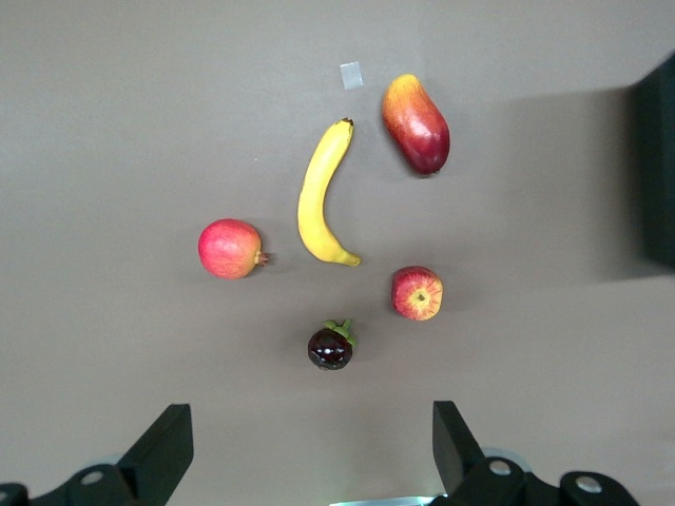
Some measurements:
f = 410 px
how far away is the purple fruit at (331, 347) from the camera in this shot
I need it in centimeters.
54.0 centimeters
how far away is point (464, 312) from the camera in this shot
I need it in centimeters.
58.2 centimeters
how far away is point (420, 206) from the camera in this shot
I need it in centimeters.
54.8 centimeters
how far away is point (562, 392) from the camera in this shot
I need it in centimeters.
61.1 centimeters
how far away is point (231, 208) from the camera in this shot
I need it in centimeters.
54.7 centimeters
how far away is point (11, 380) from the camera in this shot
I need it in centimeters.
60.1 centimeters
